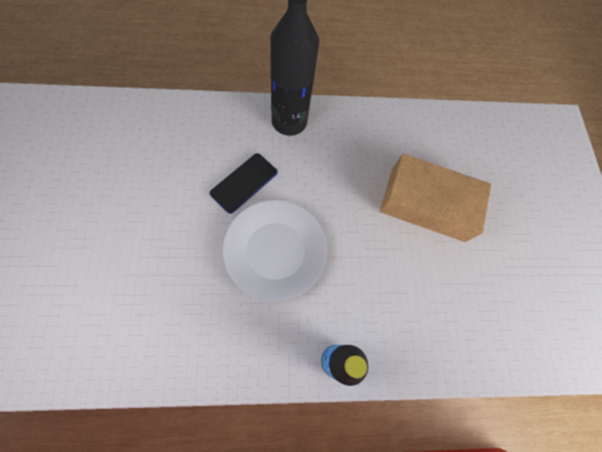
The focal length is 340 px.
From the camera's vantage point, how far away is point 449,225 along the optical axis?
2.331 ft

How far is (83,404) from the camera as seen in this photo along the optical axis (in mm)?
601

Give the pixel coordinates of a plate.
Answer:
(275, 250)

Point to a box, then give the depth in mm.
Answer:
[436, 199], 708 mm

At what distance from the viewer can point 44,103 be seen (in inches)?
31.18

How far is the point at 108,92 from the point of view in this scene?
0.814 m

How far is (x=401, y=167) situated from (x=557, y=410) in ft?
4.081

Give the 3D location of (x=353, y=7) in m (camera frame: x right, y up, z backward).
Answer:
(0.289, 1.212, -1.889)

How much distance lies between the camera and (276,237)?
2.373 feet

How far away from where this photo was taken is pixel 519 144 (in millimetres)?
854

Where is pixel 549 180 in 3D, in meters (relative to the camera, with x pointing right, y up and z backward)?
(0.603, 0.111, -0.826)

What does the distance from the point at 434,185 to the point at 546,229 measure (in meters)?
0.306

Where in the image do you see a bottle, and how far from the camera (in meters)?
(345,363), 0.508 meters

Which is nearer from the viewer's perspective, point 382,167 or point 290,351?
point 290,351

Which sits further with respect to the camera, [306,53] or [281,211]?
[281,211]

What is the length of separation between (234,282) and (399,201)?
36.9 centimetres

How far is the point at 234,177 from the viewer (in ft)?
2.484

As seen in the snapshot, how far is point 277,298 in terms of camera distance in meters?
0.665

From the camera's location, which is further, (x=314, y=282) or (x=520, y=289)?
(x=520, y=289)

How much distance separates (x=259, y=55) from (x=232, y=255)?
1.393m
